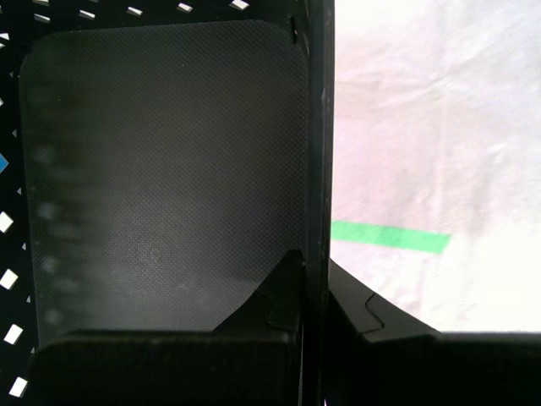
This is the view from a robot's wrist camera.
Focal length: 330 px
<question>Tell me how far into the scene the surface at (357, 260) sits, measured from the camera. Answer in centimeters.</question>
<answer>~32.3 centimeters.</answer>
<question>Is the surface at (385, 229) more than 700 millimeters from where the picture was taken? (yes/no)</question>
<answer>No.</answer>
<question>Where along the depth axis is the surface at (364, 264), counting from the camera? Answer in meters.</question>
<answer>~0.322 meters.</answer>
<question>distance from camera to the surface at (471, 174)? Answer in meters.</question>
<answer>~0.311 meters.</answer>
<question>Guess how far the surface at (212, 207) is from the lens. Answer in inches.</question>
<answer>~5.9 inches.</answer>
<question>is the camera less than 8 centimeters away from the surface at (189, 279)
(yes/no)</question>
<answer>No.</answer>
